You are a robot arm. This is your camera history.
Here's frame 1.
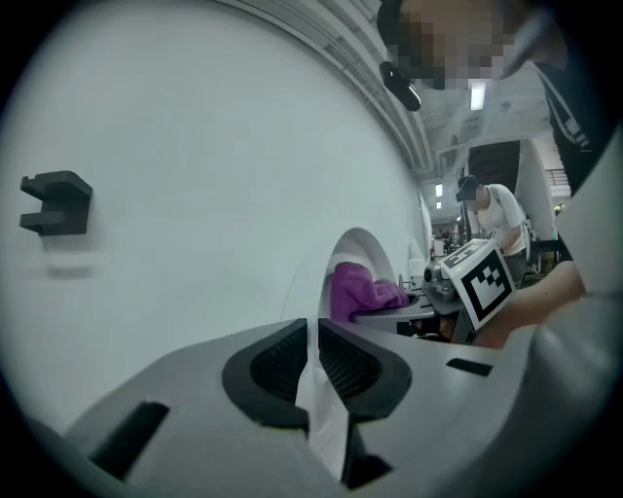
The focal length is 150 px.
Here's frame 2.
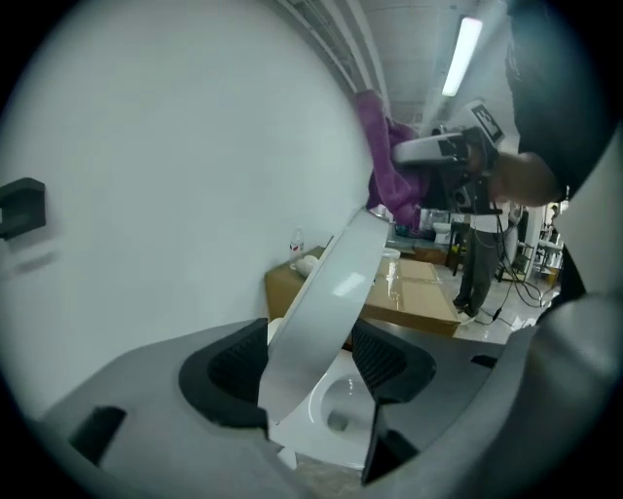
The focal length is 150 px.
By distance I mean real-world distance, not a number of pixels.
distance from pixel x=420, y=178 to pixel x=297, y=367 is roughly twenty-two centimetres
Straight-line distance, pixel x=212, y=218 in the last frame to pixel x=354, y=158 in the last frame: one hundred eighty-eight centimetres.
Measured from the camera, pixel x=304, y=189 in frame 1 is fifty-one centimetres away.
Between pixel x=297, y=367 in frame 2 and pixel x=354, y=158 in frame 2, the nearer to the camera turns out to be pixel x=297, y=367 in frame 2.
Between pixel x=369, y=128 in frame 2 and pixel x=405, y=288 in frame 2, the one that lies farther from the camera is pixel x=405, y=288 in frame 2.
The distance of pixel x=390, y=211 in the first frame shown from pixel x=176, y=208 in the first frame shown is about one hundred thirty-eight centimetres.
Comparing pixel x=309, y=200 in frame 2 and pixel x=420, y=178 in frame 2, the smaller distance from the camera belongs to pixel x=420, y=178 in frame 2.
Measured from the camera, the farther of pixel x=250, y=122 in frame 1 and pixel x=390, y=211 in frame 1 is pixel x=390, y=211 in frame 1.
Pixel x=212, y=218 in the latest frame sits forty-five centimetres from the camera.
